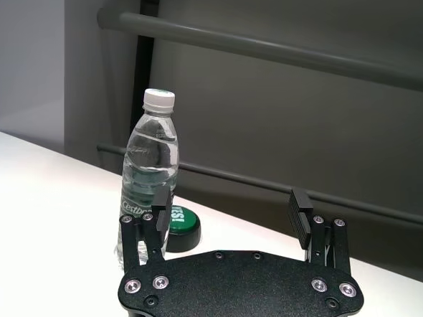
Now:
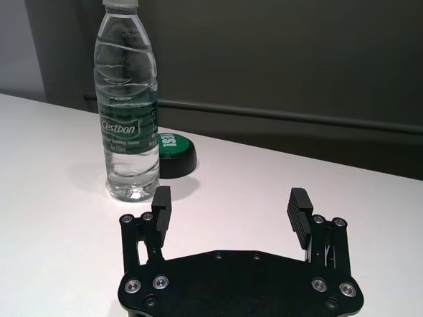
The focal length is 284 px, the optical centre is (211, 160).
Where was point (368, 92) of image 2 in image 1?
[367, 174]
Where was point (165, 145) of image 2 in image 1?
[173, 219]
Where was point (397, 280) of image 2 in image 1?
out of view
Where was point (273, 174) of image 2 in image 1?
hidden
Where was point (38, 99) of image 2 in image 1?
[57, 150]
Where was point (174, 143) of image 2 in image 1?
[182, 219]
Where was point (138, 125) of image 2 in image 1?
hidden
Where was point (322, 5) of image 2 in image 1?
[327, 93]
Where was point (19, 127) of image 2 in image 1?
[36, 178]
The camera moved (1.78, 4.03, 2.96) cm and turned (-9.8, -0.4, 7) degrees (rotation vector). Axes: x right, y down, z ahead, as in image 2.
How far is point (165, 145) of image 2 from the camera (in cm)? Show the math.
Match in image 1: (173, 219)
Lens distortion: small
Without the rotation = (173, 219) rotated by (9.8, 0.4, -7) degrees = (180, 174)
Parallax in y = 174 - 145 = 29 px
Pixels from centre = 174 - 160 = 14 px
Depth = (focal length · move down - pixels from centre · move ahead) / parallax = (284 · 4.03 - 14 · 2.96) / 29 = (1144.52 - 41.44) / 29 = 1103.08 / 29 = 38.0 cm
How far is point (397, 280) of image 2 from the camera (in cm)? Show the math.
Match in image 1: out of view, so can't triangulate
Estimated depth ≈ 25.8 cm
